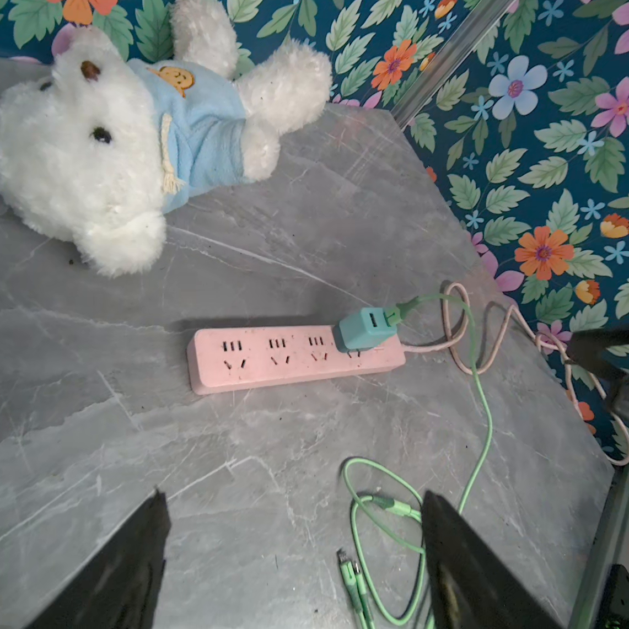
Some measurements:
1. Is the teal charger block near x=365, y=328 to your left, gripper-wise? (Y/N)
N
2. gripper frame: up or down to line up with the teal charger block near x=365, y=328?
down
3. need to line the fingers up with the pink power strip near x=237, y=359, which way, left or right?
left
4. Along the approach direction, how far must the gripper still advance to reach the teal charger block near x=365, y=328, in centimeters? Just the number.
21.7
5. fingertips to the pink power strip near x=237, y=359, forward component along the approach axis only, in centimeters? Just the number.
18.2
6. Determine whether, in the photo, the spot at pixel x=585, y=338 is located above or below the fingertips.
above
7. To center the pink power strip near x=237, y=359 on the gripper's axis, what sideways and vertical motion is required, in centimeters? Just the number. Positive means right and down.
[-5.2, 8.1]
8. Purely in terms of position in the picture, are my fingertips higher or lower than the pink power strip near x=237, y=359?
lower
